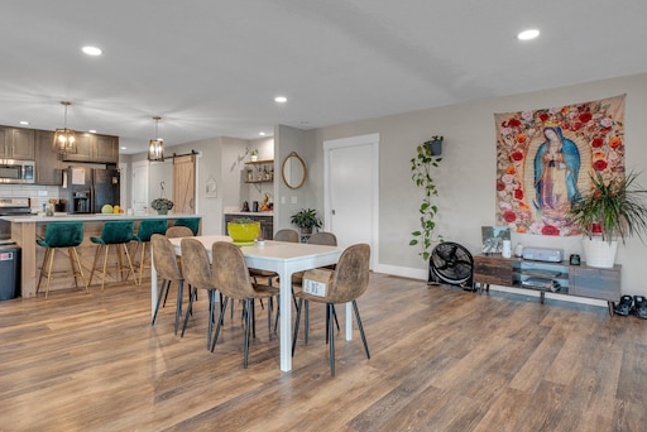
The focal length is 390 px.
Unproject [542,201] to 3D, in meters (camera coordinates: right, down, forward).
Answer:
(2.59, -0.18, 4.84)

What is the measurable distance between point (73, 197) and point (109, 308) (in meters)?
4.25

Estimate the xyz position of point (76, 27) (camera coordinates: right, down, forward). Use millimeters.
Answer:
(-1895, -1447, 2805)

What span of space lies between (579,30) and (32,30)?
4301 millimetres

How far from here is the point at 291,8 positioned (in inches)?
105

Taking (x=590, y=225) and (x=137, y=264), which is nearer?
(x=590, y=225)

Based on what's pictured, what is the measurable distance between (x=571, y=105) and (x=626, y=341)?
261cm

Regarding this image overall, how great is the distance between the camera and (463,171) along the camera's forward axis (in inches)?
213

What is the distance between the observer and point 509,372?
278 cm

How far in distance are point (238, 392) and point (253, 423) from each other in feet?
1.17

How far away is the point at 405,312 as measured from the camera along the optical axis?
163 inches

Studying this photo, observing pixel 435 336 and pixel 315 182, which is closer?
pixel 435 336

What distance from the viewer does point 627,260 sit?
4404 mm

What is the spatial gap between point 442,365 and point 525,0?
101 inches

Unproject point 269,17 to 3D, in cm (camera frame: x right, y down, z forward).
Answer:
(-40, -147, 279)

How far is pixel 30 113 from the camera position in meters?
5.47

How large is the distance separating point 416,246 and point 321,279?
11.0 ft

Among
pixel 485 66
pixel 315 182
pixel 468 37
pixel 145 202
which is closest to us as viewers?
pixel 468 37

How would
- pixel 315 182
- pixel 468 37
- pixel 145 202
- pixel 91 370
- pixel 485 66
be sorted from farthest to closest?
pixel 145 202, pixel 315 182, pixel 485 66, pixel 468 37, pixel 91 370

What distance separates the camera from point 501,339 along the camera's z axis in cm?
343

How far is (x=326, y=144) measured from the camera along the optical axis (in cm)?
685

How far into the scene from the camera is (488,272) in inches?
194

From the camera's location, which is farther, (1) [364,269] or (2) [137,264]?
(2) [137,264]
